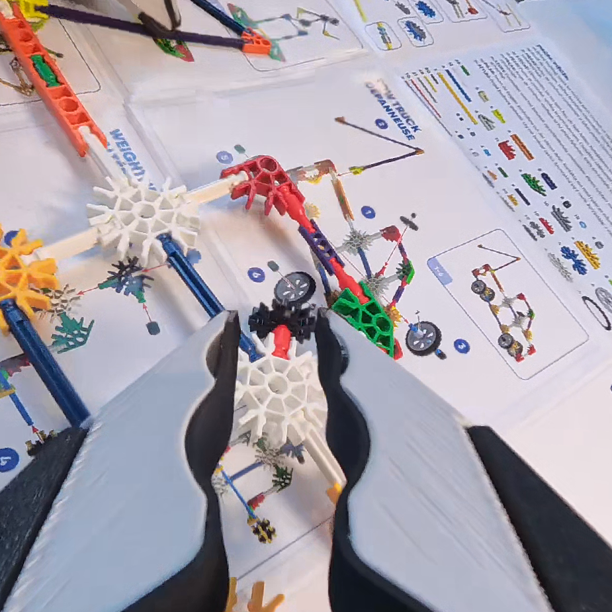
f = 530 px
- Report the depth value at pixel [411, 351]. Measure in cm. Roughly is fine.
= 21
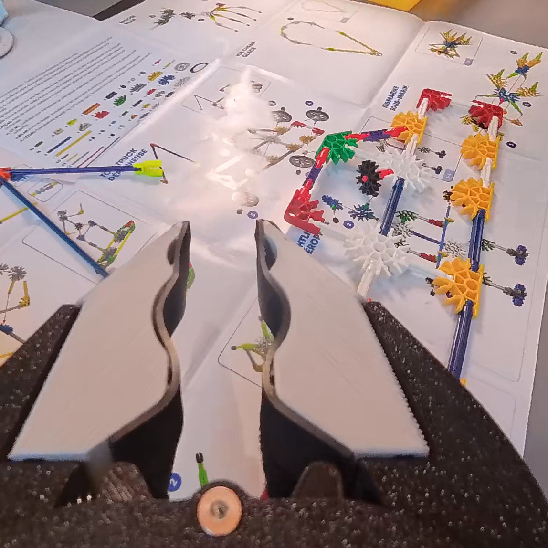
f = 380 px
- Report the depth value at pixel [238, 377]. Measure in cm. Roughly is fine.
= 19
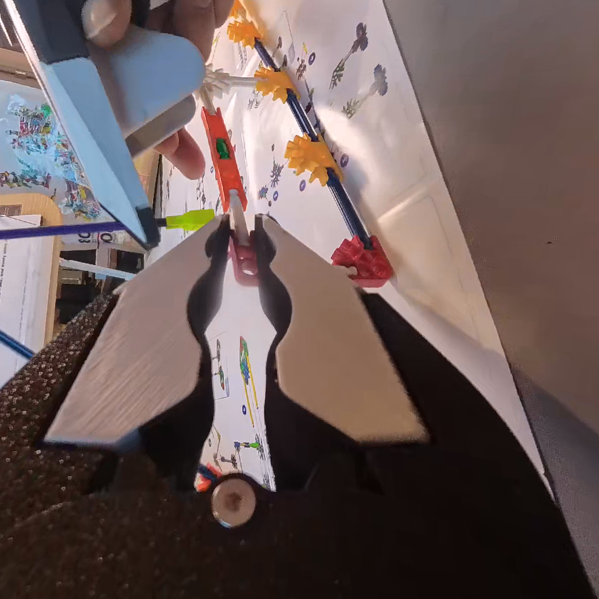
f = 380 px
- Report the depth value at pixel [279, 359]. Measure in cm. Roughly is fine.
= 8
